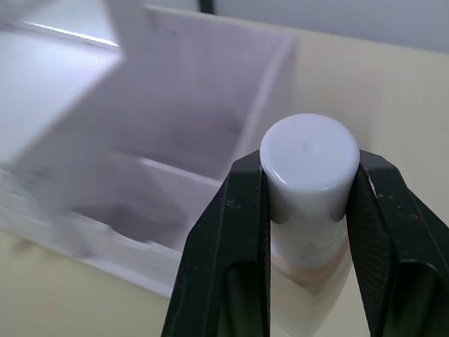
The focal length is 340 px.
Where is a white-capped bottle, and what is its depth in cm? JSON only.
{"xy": [309, 154], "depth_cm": 8.3}
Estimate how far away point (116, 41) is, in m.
0.24
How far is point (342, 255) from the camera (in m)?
0.10
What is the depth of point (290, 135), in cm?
8.8
